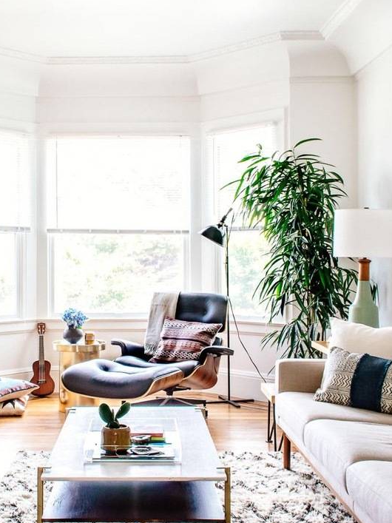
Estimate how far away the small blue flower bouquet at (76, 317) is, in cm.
493.4
